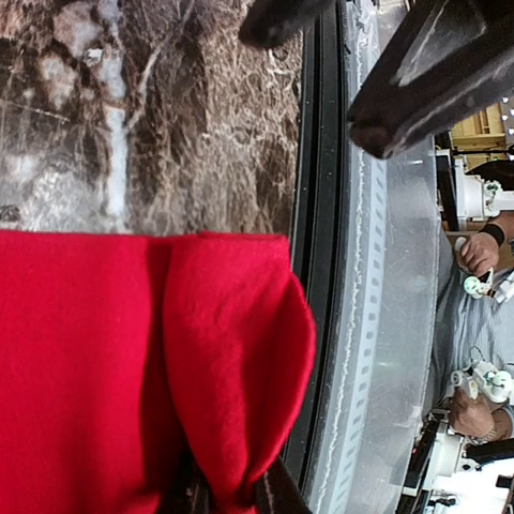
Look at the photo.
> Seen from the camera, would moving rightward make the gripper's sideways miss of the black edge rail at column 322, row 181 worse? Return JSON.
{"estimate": "no"}
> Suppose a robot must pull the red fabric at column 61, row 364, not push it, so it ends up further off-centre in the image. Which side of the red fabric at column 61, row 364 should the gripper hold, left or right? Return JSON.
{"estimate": "left"}
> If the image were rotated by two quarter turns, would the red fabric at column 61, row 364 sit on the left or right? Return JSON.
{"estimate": "right"}
